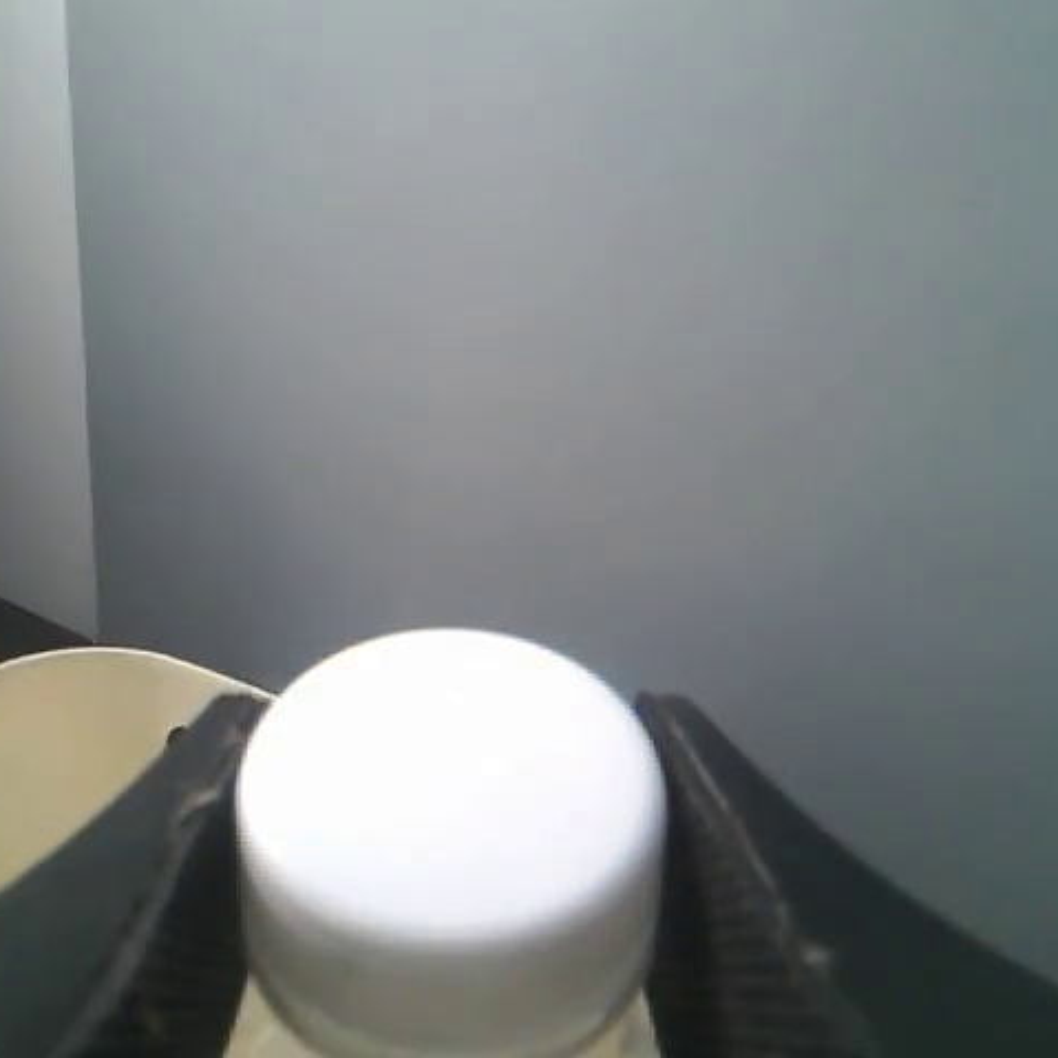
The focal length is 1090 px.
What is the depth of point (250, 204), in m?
0.887
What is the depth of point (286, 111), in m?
0.843
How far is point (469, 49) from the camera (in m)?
0.734
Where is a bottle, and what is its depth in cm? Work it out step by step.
Location: (451, 791)
Opposite edges: (241, 843), (661, 843)
Size in the image = 661 - 241 = 420 px
Actual size ≈ 3.4 cm
Depth = focal length × actual size / size in the image = 1090 × 3.4 / 420 = 8.8 cm
